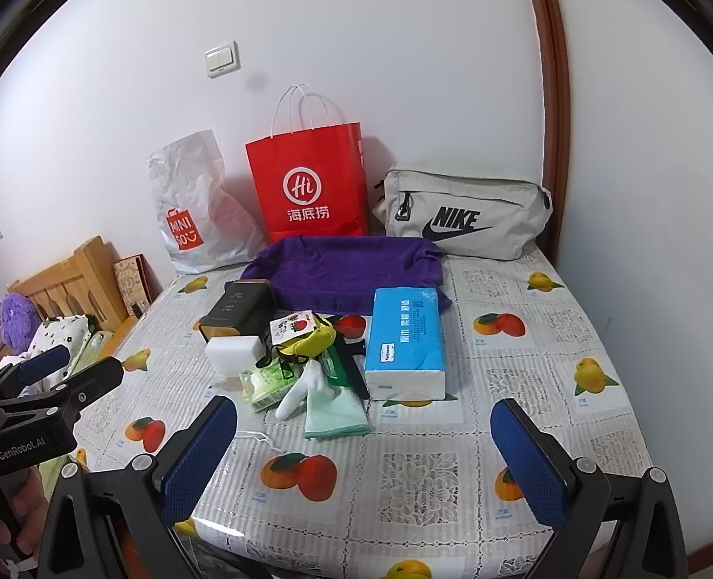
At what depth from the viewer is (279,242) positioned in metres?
0.661

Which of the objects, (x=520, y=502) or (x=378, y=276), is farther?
(x=378, y=276)

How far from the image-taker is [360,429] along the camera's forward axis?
0.967 feet

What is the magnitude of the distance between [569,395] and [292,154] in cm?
63.5

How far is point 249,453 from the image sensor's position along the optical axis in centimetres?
28.9

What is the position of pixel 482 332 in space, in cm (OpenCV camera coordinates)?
(18.4, 6.0, 40.8)

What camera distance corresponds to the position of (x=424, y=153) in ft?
2.180

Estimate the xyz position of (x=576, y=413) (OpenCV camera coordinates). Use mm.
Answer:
(264, 143, 265)

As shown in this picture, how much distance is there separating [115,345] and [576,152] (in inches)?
58.30

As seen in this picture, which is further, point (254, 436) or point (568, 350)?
point (568, 350)

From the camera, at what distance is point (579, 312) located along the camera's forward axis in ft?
1.346

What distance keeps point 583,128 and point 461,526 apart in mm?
780

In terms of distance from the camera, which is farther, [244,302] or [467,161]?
[467,161]

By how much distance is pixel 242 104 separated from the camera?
612mm

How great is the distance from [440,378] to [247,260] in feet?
1.761

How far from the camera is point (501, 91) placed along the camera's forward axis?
0.552m

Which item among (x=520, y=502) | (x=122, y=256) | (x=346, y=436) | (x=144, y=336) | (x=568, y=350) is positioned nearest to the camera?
(x=520, y=502)

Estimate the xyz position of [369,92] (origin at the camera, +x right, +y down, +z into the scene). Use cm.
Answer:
(2.7, -46.3, 59.3)

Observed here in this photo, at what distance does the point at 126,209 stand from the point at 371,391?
0.990 meters

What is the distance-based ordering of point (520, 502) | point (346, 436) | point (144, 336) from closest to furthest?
point (520, 502), point (346, 436), point (144, 336)

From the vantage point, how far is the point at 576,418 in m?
0.259

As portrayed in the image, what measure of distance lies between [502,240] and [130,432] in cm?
73.7

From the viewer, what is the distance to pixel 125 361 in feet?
1.436
